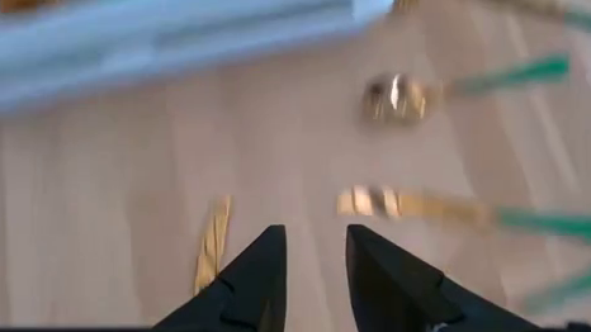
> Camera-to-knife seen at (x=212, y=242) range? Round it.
Roughly 32 cm
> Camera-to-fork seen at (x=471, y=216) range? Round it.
Roughly 34 cm
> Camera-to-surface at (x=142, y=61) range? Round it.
Roughly 34 cm
